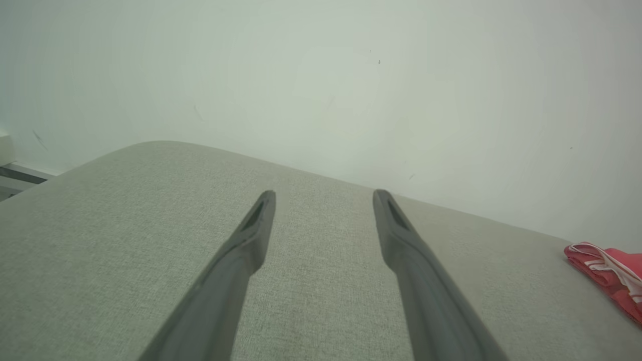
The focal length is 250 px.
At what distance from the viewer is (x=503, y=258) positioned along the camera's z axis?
1.202 feet

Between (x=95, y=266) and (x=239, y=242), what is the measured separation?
0.708 feet

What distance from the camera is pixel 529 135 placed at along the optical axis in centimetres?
58.9

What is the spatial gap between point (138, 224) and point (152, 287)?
87 mm

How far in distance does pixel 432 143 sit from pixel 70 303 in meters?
0.676

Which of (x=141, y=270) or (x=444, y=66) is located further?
(x=444, y=66)

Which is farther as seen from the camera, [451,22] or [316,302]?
[451,22]

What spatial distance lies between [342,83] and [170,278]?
0.508 metres

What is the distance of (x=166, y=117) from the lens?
0.597 m

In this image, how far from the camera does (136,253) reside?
0.720 feet

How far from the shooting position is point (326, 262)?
0.868 feet

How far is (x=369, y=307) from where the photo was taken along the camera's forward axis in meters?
0.231

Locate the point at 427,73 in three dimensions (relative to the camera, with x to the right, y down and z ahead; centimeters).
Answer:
(23.9, -26.5, 53.8)

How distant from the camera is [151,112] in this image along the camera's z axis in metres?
0.592

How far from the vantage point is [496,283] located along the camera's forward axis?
306mm

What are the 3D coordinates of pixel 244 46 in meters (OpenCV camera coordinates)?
(-0.171, -0.318, 0.525)

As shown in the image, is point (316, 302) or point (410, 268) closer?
point (410, 268)

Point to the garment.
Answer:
(609, 273)
